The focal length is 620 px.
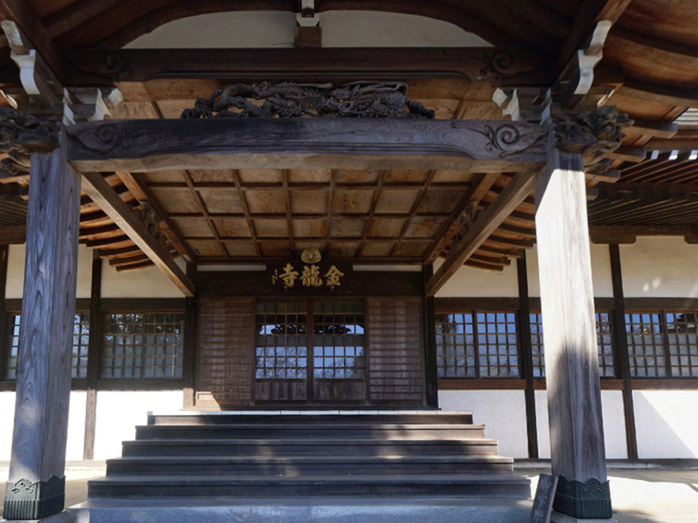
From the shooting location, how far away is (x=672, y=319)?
34.0 ft

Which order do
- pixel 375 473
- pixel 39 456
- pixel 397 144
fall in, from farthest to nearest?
pixel 375 473
pixel 397 144
pixel 39 456

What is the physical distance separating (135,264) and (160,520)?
5411mm

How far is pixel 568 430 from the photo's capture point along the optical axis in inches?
178

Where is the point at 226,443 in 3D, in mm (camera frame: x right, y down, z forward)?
(-1317, 1946, 6595)

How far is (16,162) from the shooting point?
4.87 meters

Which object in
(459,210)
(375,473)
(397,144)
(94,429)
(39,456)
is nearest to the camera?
(39,456)

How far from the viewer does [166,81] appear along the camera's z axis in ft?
16.7

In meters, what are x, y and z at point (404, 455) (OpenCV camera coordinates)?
(0.58, 2.05, 6.57)

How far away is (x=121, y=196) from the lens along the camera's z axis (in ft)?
22.7

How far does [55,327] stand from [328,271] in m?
5.73

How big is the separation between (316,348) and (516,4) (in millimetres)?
6223

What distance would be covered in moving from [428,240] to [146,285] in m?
4.65

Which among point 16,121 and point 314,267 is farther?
point 314,267

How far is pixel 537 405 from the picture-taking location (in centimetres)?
996

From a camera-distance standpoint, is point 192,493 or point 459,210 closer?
point 192,493

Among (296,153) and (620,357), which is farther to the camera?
(620,357)

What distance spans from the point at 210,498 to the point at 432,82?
4.16 meters

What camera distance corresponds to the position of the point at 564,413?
15.0ft

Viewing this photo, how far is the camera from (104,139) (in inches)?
189

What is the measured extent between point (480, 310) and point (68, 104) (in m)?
7.23

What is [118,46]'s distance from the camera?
5.02 metres

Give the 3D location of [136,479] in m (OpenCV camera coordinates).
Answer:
(-1.97, 2.02, 5.67)
